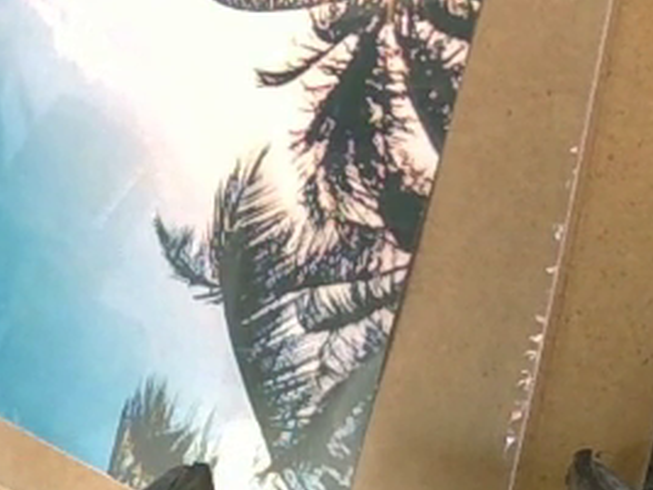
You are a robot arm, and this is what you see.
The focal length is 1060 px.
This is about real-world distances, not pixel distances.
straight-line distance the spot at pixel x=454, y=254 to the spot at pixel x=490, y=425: 0.027 meters
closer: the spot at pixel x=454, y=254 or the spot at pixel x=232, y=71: the spot at pixel x=454, y=254
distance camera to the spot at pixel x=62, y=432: 0.214 meters
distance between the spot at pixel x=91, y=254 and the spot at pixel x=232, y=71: 0.048 meters
